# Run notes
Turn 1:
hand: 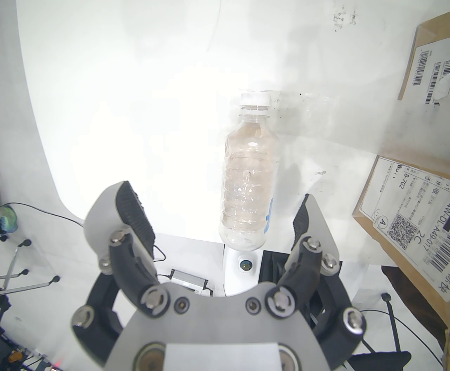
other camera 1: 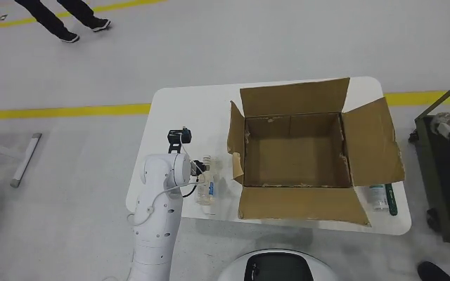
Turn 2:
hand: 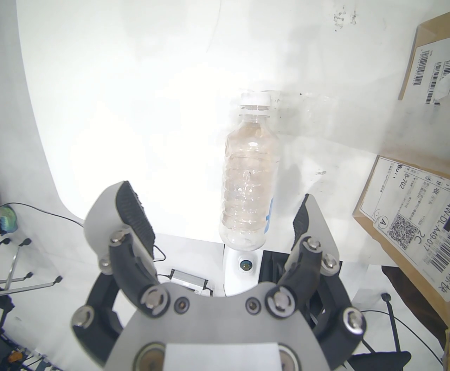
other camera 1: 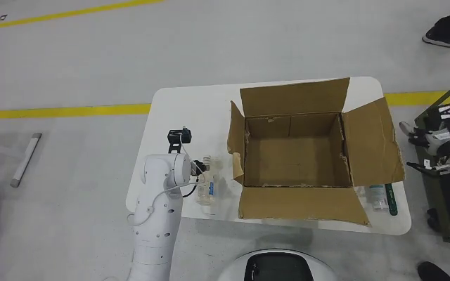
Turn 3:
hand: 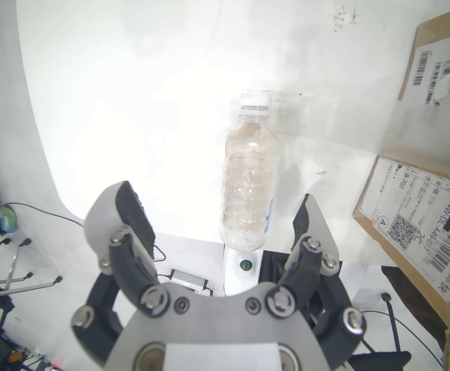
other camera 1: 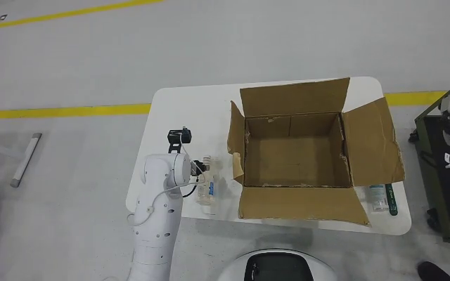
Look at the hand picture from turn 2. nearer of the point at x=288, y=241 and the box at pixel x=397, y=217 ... The box at pixel x=397, y=217
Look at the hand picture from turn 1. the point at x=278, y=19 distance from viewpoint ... 158 millimetres
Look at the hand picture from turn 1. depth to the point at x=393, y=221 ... 168 millimetres
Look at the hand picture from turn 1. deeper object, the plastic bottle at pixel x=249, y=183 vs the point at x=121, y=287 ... The plastic bottle at pixel x=249, y=183
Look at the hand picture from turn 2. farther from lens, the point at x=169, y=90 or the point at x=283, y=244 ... The point at x=283, y=244
